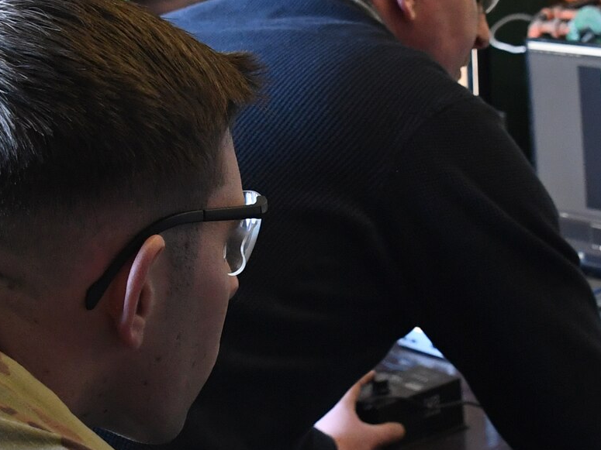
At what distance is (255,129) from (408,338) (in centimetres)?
82

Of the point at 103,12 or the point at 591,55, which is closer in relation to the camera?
the point at 103,12

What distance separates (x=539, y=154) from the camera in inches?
86.6

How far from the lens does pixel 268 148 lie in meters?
1.35

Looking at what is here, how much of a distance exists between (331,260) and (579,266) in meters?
0.23

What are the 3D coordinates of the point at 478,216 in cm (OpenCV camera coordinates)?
(15, -1, 129)

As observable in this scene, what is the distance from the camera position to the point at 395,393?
6.09 ft

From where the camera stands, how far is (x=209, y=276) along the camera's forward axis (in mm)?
983

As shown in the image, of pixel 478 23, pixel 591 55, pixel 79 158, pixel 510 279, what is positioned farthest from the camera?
pixel 591 55

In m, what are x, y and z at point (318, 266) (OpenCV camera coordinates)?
(0.02, 0.04, 1.33)

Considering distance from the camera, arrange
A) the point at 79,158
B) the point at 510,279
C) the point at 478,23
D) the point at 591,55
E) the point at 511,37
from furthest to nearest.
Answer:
the point at 511,37
the point at 591,55
the point at 478,23
the point at 510,279
the point at 79,158

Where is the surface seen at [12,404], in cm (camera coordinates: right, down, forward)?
(-15, 10, 81)

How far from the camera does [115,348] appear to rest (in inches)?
36.8

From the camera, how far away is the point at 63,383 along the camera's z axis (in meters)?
0.92

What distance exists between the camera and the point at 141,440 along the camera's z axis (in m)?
1.03

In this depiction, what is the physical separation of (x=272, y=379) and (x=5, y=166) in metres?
0.54

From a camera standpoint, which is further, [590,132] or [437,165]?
[590,132]

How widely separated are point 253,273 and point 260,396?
11 cm

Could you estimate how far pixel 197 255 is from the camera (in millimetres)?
962

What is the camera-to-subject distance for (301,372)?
1364 mm

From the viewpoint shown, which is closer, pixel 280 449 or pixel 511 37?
pixel 280 449

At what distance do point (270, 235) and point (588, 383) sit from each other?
1.02ft

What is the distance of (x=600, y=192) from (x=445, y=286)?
0.87m
